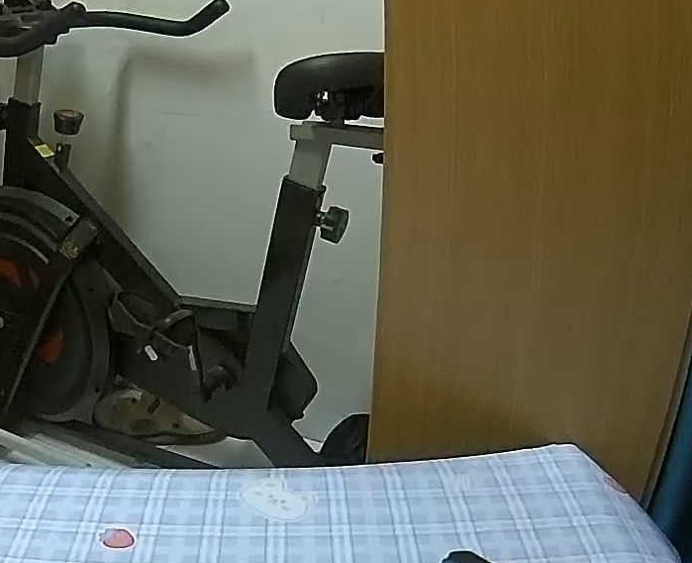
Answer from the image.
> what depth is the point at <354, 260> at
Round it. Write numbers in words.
one hundred forty-one centimetres
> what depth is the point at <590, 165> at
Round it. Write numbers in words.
sixty-two centimetres
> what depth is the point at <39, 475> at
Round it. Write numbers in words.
sixty-one centimetres
